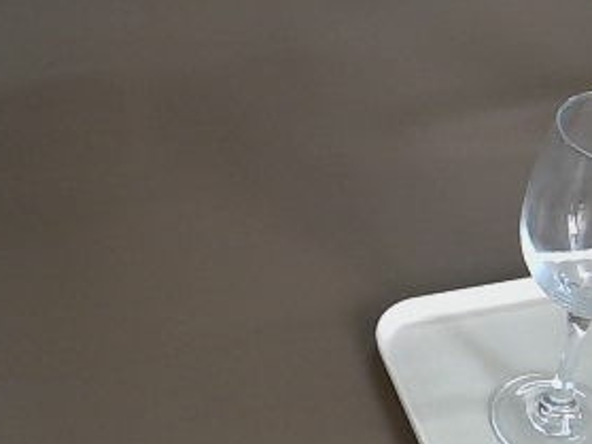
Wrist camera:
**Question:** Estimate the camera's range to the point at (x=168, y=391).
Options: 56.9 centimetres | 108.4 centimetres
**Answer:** 56.9 centimetres

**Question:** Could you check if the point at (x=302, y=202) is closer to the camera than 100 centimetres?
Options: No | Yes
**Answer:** Yes

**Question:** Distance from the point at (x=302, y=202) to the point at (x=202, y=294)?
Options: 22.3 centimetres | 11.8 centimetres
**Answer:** 11.8 centimetres

